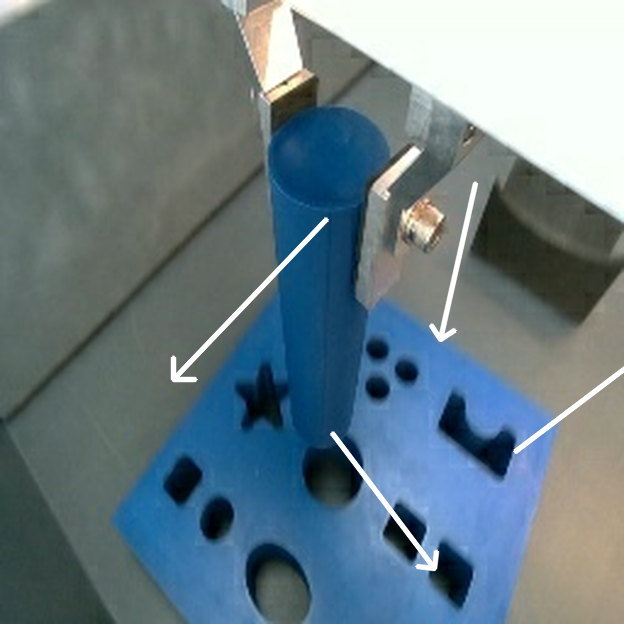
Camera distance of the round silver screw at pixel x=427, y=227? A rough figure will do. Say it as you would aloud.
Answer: eleven centimetres
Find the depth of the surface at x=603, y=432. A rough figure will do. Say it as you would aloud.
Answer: thirty-three centimetres
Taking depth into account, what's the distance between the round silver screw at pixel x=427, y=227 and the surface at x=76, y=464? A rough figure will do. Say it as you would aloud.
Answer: thirty-three centimetres
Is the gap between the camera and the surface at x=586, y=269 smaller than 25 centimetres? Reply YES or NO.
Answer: NO
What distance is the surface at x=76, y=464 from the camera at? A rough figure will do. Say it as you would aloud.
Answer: thirty-two centimetres
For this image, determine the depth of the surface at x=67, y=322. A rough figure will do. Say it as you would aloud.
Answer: thirty-six centimetres
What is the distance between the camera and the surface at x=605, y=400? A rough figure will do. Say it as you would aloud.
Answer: thirty-four centimetres
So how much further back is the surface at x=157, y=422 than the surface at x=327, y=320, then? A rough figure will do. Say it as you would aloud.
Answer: nineteen centimetres
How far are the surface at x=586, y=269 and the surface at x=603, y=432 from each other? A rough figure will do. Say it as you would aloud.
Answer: eleven centimetres
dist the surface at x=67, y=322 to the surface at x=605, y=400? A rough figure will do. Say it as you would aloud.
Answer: fifty centimetres
